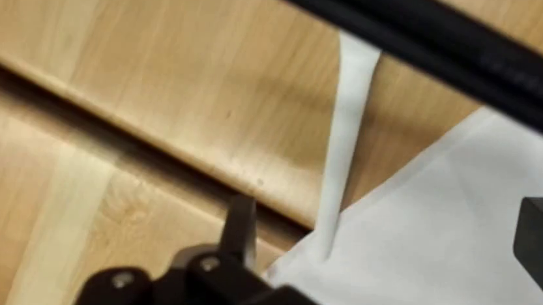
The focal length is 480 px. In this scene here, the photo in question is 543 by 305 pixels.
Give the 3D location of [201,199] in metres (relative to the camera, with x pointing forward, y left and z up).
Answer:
(0.223, 0.032, -0.022)

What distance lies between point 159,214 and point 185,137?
40 mm

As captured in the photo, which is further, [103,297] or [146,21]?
[146,21]

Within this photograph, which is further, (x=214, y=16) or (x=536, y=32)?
(x=214, y=16)

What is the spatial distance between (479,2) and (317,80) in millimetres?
70

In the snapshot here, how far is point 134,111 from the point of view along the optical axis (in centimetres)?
22.0

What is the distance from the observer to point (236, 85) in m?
0.209

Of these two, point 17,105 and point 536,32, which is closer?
point 536,32

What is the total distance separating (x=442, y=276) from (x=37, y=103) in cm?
20.2

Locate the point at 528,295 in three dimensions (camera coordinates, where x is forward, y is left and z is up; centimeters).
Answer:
(19.8, -11.0, -6.1)

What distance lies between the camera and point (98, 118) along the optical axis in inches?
9.05

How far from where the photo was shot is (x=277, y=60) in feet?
0.668

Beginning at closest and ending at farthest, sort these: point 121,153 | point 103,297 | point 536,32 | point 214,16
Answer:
1. point 103,297
2. point 536,32
3. point 214,16
4. point 121,153

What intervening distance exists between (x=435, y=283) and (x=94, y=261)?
16.2 cm

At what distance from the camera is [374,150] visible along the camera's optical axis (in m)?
0.201

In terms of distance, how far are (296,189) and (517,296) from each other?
106 millimetres

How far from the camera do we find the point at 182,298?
11.0cm

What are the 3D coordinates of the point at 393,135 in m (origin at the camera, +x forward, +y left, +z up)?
(0.199, -0.051, 0.007)

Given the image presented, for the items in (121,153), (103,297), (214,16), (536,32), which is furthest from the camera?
(121,153)

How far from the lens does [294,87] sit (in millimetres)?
204

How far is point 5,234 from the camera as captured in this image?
0.805 feet

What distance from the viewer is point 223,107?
0.694 feet

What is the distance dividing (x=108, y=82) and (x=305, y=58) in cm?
9.0
